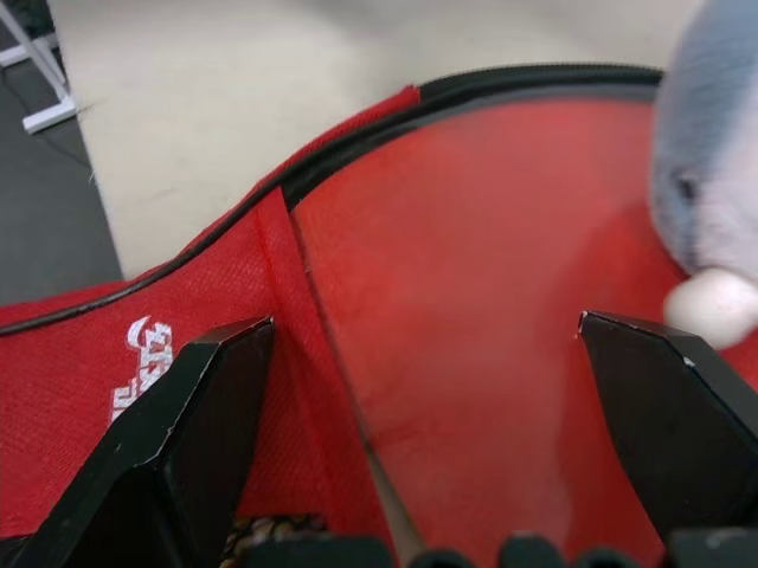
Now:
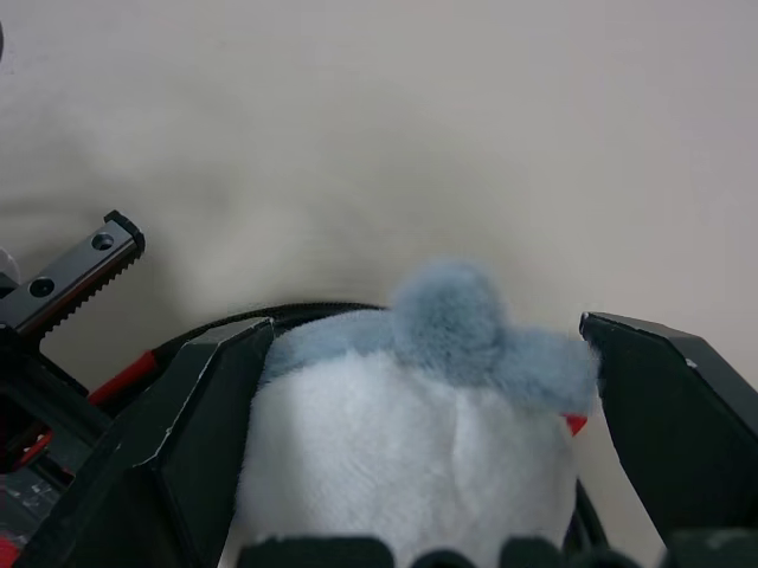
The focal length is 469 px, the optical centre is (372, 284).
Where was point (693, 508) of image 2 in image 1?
on the gripper
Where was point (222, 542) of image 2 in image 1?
on the gripper
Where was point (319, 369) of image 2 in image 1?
moved
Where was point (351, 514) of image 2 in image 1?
out of view
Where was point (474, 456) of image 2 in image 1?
out of view
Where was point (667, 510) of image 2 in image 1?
on the gripper
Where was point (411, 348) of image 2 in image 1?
out of view
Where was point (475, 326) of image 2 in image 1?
out of view
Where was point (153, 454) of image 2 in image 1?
on the gripper
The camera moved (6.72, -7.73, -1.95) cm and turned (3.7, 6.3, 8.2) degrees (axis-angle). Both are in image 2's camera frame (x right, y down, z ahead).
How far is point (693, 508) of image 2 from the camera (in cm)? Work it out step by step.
Same point in image 1: it moves with the camera, so can't triangulate
Depth: about 6.9 cm
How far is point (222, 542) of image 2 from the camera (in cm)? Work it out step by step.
Same point in image 1: it moves with the camera, so can't triangulate
Depth: about 7.2 cm
